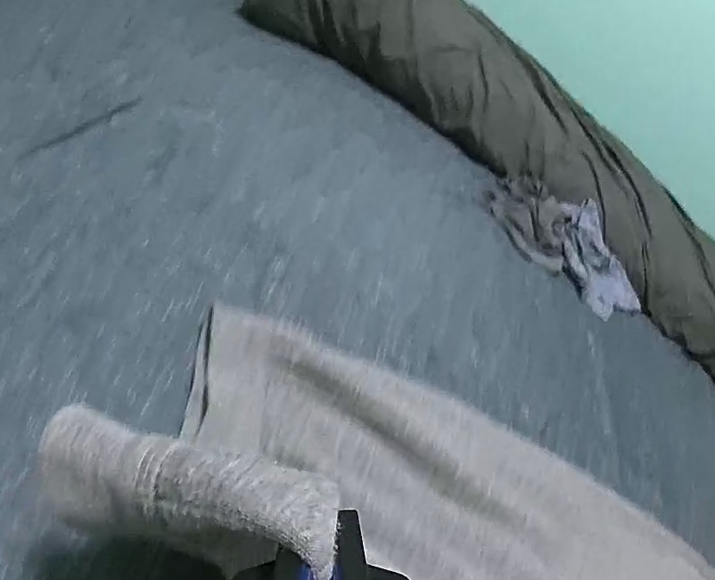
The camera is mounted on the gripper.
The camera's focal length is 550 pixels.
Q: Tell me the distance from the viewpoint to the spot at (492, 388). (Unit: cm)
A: Maybe 50.8 cm.
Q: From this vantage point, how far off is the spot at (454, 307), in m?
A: Somewhere near 0.568 m.
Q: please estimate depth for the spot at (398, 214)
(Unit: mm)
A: Estimated at 641 mm.
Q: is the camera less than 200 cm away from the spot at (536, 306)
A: Yep
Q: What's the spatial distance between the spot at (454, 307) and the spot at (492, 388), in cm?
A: Around 10.0 cm, point to point.
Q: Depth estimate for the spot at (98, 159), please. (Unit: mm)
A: Maybe 410 mm.
